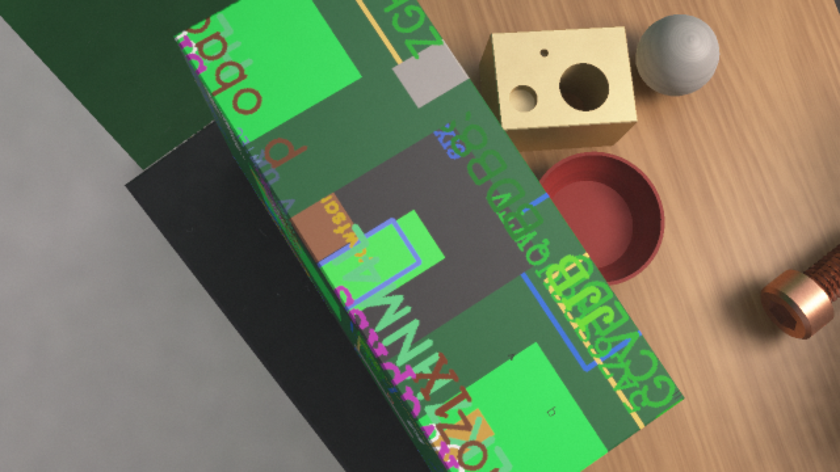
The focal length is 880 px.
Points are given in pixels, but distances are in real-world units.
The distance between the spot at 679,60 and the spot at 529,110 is 7.6cm.
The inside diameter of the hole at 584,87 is 2.4cm.
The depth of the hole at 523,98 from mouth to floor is 0.6cm.
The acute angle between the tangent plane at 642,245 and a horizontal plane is 59 degrees.
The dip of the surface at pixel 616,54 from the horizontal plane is 0 degrees.
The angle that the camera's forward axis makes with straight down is 11 degrees.
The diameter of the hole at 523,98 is 1.3cm.
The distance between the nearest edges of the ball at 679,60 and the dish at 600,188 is 4.0cm.
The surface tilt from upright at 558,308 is 90 degrees.
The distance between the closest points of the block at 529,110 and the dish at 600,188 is 0.7cm.
